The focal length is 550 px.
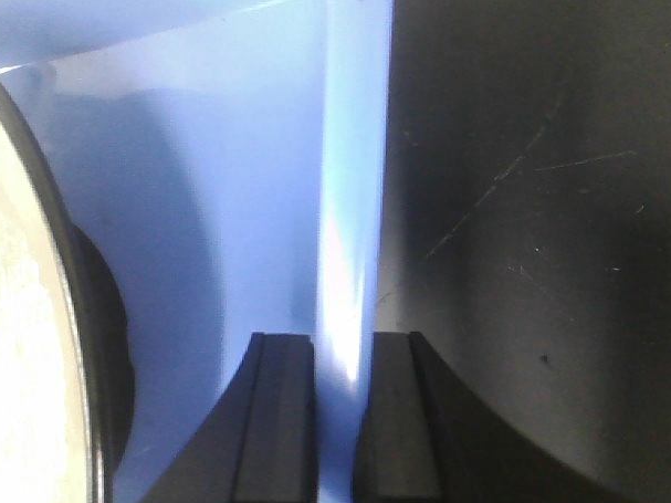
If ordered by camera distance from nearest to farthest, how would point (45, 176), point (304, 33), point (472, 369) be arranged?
point (45, 176)
point (304, 33)
point (472, 369)

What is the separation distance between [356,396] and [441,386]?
1.3 cm

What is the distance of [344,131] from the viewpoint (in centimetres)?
8.9

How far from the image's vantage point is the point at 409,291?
1.094ft

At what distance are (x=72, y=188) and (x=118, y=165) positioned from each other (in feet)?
0.068

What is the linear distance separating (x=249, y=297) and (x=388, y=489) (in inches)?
3.83

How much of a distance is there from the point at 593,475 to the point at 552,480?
0.238 m

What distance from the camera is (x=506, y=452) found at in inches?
2.77

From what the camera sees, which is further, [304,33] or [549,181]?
[549,181]

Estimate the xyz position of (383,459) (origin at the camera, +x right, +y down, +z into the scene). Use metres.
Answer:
(0.006, 0.027, 0.074)

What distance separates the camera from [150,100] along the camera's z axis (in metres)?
0.166

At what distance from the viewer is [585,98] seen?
283mm

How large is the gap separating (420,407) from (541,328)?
9.21 inches

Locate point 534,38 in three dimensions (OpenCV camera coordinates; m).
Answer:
(0.108, -0.116, 0.295)

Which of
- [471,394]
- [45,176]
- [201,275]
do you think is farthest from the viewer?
[201,275]

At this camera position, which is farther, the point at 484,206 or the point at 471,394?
the point at 484,206

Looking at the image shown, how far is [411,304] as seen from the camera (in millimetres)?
333

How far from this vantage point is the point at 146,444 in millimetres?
165

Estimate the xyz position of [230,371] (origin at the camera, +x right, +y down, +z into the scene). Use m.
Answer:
(-0.031, 0.035, 0.163)

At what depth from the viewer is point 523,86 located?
298mm

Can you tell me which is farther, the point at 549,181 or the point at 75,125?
the point at 549,181

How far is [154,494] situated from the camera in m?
0.066

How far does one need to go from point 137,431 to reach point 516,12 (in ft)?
0.911
